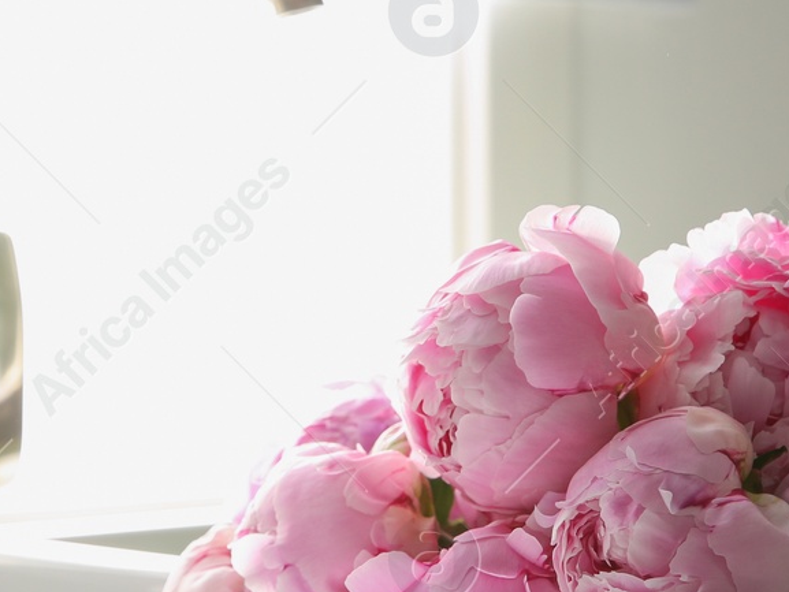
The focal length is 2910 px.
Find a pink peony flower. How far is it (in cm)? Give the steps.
Pixel: (525, 360)
Edge pixels: (457, 496), (606, 213)
Span in the image = √((606 − 457)² + (496 − 213)²) = 320 px
Physical span ≈ 9.1 cm
Depth = focal length × physical span / span in the image = 2910 × 9.1 / 320 = 82.8 cm
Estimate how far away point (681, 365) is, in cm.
84.9
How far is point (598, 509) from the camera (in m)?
0.82
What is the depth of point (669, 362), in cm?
85.0
